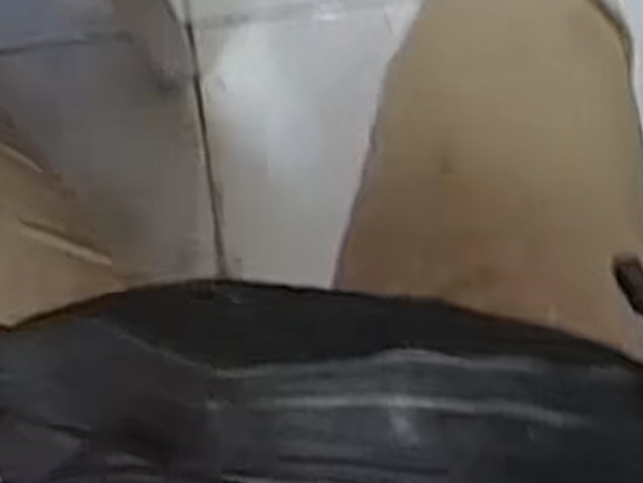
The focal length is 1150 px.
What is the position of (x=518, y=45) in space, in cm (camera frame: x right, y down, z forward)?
(11.9, -11.8, 68.9)

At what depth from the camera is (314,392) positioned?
0.343 metres

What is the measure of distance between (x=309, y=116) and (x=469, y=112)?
0.288 meters

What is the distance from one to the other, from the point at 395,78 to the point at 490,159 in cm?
9.5

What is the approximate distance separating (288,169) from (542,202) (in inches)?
13.13

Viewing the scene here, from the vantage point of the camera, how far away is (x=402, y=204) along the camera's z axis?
69.2cm

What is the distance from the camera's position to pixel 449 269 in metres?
0.670

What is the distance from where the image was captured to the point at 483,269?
25.94 inches

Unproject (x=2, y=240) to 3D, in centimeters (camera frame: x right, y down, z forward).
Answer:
(-17.1, -0.1, 61.6)

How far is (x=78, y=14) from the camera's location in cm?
94.0

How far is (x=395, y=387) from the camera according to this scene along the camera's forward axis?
34.7 centimetres

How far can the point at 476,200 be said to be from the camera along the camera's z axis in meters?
0.668

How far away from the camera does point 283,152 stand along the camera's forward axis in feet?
3.107

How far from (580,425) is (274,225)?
607 millimetres

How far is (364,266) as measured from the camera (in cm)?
69.8

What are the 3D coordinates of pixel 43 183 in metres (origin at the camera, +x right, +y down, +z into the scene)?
(-0.159, -0.034, 0.660)
